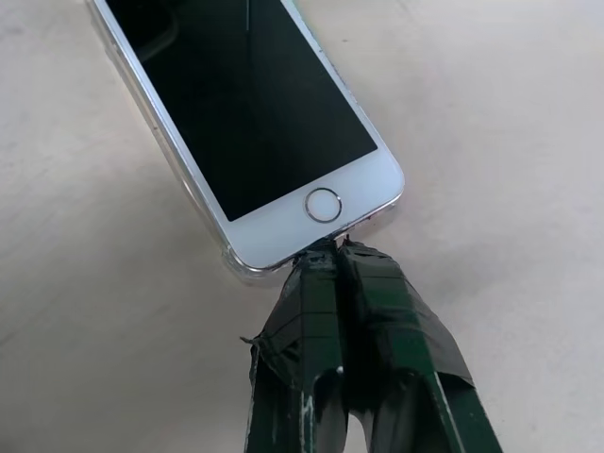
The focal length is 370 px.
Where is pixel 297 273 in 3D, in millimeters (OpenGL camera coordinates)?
(0, -10, -80)

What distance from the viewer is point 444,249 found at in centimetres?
11.8

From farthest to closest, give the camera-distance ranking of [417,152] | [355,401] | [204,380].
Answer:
[417,152] > [204,380] > [355,401]

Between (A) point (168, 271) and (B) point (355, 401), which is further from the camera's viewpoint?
(A) point (168, 271)

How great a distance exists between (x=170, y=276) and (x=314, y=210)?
4.3 cm

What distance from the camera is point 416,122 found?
0.128 m

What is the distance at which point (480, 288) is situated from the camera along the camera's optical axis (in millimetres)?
118

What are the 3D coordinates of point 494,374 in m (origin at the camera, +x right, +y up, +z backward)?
(0.060, -0.045, -0.111)

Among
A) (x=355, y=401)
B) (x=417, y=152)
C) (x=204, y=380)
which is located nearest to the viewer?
(x=355, y=401)

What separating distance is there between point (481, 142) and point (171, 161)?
106 mm

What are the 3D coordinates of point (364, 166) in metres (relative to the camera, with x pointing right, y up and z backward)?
(0.020, 0.018, -0.111)

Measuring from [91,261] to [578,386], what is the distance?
0.492ft

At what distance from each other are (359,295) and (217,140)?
6.2cm

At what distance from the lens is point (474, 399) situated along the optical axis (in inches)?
2.26

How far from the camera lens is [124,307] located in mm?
99

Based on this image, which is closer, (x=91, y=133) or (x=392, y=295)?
(x=392, y=295)

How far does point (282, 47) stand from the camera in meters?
0.117

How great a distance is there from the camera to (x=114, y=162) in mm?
107

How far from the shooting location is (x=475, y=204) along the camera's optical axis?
0.125 metres

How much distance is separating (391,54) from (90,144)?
0.343ft

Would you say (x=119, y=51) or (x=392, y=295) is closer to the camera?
(x=392, y=295)

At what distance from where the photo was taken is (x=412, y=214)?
0.118 metres
